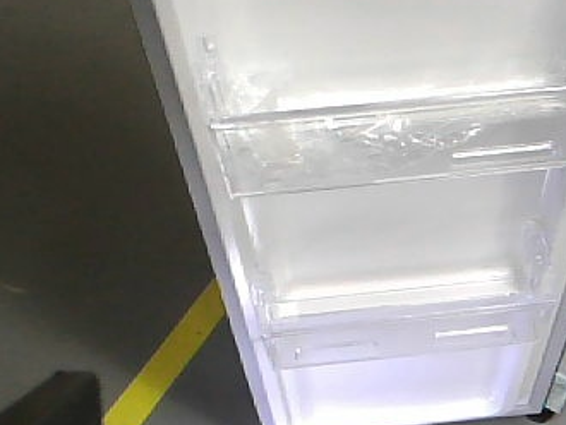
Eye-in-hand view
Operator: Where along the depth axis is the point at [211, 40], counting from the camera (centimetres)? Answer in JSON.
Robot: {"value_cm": 58.0}
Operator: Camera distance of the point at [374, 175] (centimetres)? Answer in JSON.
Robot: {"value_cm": 60.3}
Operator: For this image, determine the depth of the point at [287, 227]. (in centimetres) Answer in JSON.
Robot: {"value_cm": 77.0}
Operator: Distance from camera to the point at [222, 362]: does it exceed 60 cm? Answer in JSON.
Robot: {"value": true}
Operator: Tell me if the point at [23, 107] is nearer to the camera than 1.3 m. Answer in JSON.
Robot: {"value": false}
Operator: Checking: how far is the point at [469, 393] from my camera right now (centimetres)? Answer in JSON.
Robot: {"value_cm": 104.6}
